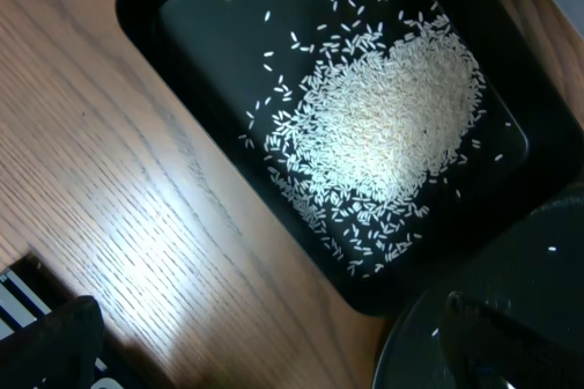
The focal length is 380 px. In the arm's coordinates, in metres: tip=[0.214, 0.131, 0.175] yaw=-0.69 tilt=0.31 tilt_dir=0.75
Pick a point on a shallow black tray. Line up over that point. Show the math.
Shallow black tray: pixel (208, 65)
Spot straight below the gripper: (260, 190)
Offset right in the picture: about -0.036 m
Offset up in the picture: about 0.087 m
Picture right, in the arm's axes = (cos(yaw), sin(yaw)) = (cos(-0.69), sin(-0.69)) = (0.771, -0.637)
Picture up, in the arm's axes = (-sin(yaw), cos(yaw)) = (0.637, 0.771)
Move = offset right * picture right + offset up * picture up = -0.036 * (0.771, -0.637) + 0.087 * (0.637, 0.771) = (0.028, 0.090) m
Target = tip + move = (0.214, 0.131) + (0.028, 0.090) = (0.242, 0.221) m
Distance to move = sqrt(0.028^2 + 0.090^2) = 0.094 m
Lined up to begin with (within 0.02 m)? 0.094 >= 0.02, so no
